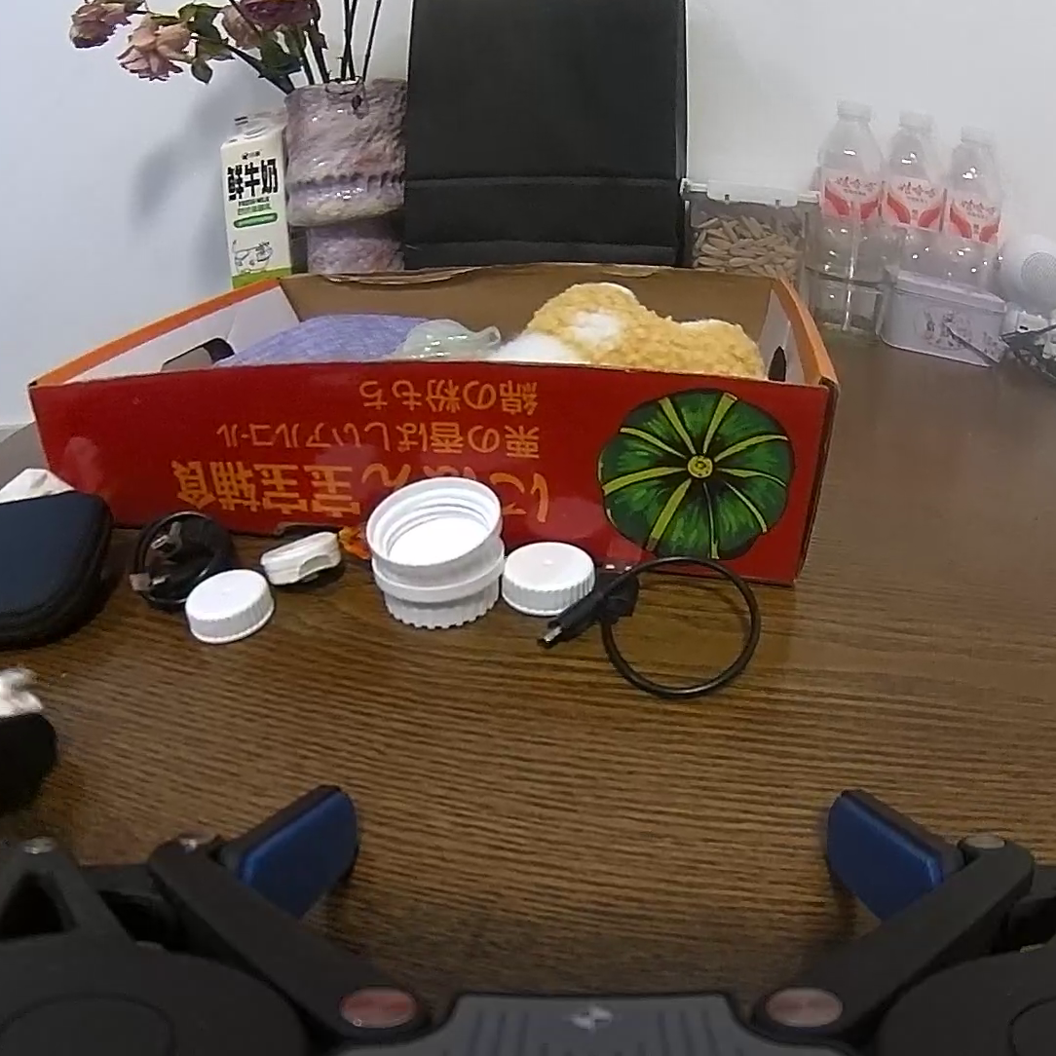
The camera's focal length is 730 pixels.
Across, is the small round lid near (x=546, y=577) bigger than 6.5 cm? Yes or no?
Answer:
No
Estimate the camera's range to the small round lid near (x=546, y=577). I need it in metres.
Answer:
About 0.228 m.
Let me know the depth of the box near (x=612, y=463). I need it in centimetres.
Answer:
About 22.4 cm from the camera.
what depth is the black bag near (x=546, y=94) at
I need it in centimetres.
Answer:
The camera is 51.2 cm from the black bag near (x=546, y=94).
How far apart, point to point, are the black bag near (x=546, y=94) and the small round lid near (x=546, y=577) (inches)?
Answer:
It comes to 21.0 in.
